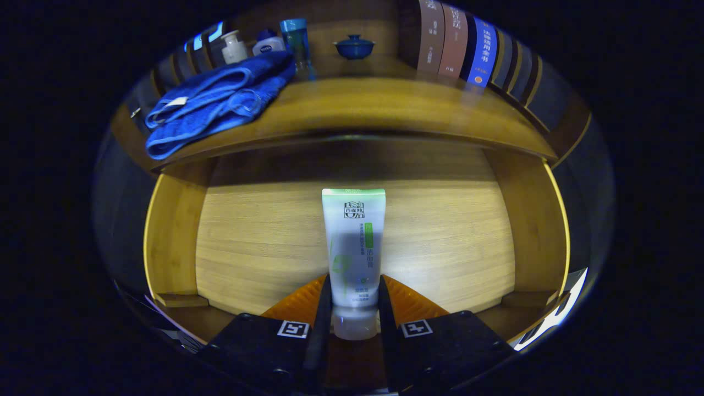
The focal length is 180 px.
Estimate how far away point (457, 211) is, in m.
0.21
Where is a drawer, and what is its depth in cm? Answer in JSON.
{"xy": [247, 242], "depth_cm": 20.1}
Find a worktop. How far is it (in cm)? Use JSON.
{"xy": [385, 110], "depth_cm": 11.7}
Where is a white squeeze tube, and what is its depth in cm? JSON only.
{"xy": [353, 247], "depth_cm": 10.8}
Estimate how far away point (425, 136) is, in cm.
10.8
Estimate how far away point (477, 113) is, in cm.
12.1
